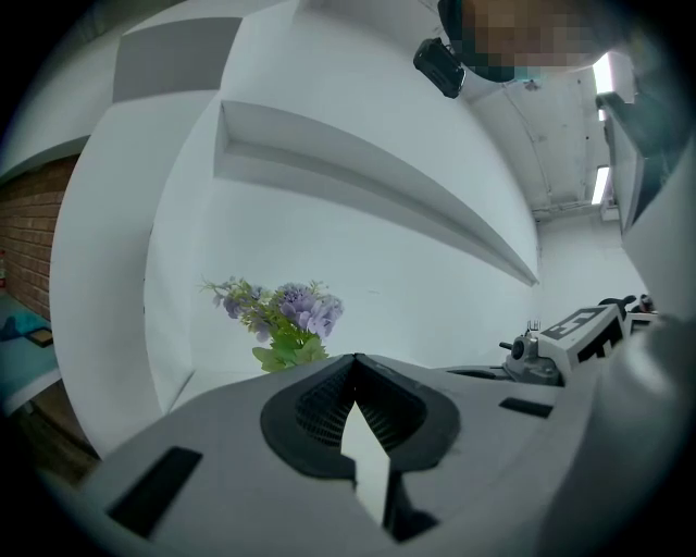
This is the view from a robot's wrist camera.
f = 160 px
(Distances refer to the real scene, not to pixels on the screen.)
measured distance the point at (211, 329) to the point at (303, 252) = 34.3 centimetres.
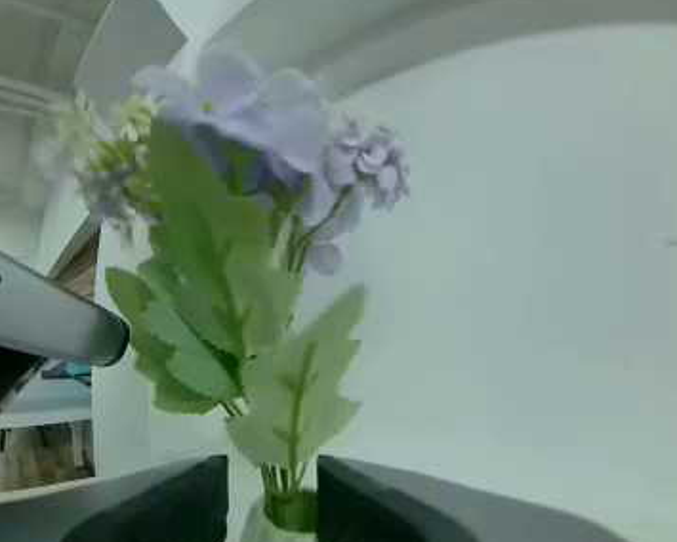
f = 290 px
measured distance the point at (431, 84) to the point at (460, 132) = 9.0 centimetres.
